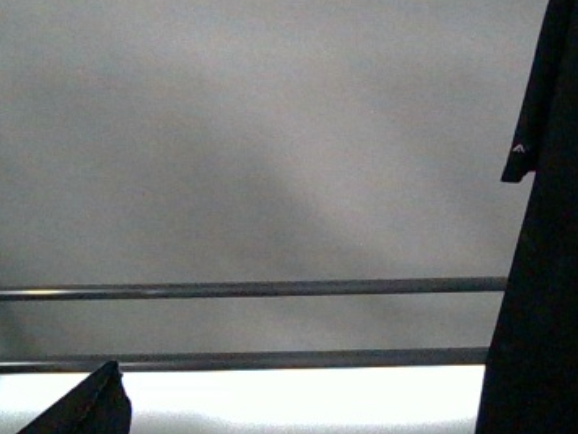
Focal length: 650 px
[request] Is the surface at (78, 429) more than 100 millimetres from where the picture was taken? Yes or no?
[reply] No
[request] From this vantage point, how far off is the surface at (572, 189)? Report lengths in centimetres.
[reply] 67.3 centimetres
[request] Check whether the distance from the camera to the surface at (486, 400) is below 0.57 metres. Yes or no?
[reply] No
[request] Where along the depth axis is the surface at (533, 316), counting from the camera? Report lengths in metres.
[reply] 0.767 metres
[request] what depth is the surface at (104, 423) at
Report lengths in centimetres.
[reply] 9.1 centimetres
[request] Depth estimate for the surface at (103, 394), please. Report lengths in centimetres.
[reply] 9.2 centimetres
